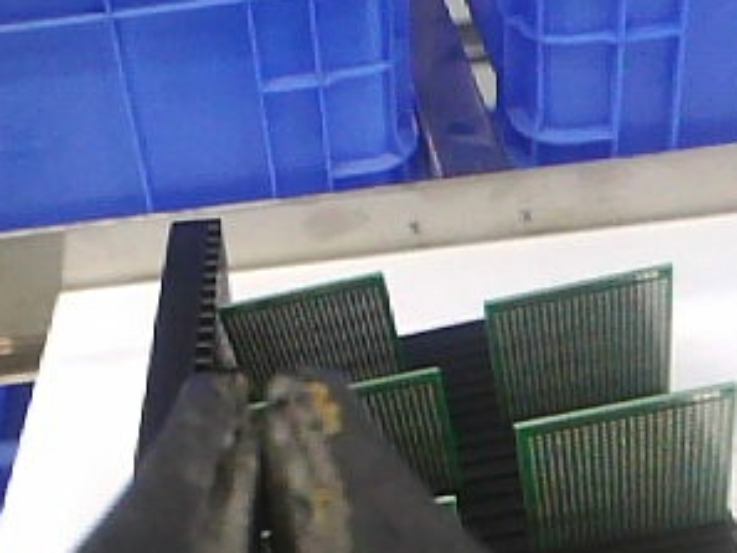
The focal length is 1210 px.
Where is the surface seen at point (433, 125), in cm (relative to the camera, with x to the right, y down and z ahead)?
(3.5, -8.2, 65.9)

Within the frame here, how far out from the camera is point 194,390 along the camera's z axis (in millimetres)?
120

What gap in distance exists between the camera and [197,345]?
398 mm

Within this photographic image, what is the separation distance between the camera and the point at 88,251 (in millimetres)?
615

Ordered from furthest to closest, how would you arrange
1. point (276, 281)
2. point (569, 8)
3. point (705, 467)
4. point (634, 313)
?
point (276, 281) > point (569, 8) > point (634, 313) > point (705, 467)

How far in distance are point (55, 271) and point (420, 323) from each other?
0.19 m

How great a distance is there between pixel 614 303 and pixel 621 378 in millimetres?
43

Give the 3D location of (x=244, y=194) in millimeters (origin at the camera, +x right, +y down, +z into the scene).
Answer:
(-63, -42, 619)

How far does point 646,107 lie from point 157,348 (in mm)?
319

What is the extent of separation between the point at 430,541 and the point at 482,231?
548 mm

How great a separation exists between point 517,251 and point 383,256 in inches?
2.65

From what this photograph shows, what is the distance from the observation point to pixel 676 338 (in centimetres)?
54.5

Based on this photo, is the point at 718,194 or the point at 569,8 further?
the point at 718,194

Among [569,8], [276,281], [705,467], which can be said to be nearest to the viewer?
[705,467]

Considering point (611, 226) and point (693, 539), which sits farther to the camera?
point (611, 226)

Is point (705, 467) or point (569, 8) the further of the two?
point (569, 8)

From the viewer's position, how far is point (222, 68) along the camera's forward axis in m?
0.57

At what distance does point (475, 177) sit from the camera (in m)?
0.62

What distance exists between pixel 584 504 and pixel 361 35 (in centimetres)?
26.9

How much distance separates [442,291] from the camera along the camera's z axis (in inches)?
23.35

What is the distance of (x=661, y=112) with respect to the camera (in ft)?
2.03

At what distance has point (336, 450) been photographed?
0.11 metres

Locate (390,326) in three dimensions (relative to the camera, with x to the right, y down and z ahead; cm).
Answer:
(0.8, 1.8, 44.0)
